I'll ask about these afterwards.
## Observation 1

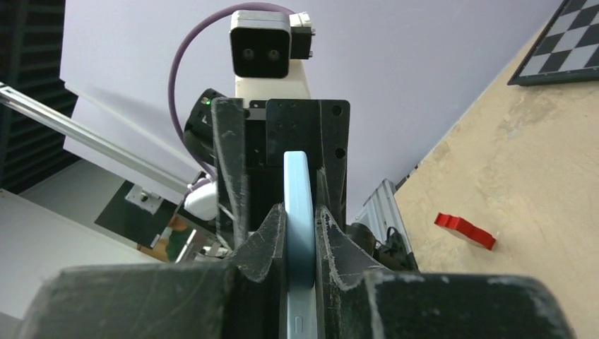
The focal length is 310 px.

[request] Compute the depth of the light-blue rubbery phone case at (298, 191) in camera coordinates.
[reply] 13.4 cm
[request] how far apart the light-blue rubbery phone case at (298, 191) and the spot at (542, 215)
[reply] 38.0 cm
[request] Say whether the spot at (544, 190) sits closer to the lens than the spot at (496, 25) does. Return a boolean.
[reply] True
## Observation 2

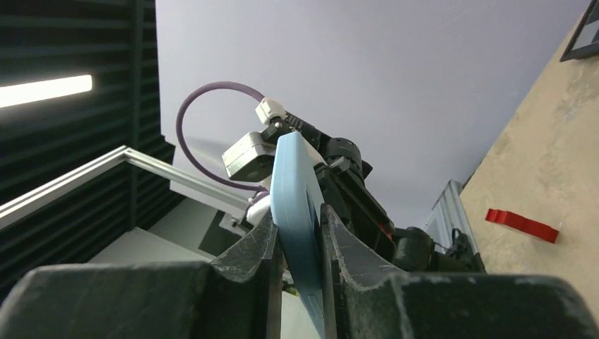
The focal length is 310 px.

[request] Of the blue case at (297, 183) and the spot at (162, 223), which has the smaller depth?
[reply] The blue case at (297, 183)
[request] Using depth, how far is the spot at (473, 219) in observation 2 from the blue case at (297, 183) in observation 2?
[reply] 59.7 cm
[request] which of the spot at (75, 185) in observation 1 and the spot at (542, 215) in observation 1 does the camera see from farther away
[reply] The spot at (75, 185) in observation 1
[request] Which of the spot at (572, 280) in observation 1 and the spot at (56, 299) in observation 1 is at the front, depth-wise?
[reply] The spot at (56, 299) in observation 1
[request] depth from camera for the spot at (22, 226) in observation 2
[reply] 212.8 cm
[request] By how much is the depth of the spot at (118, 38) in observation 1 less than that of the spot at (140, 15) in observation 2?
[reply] 152.4 cm
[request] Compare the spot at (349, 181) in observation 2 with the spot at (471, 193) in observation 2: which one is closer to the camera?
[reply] The spot at (349, 181) in observation 2
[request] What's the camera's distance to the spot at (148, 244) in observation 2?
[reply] 318.6 cm
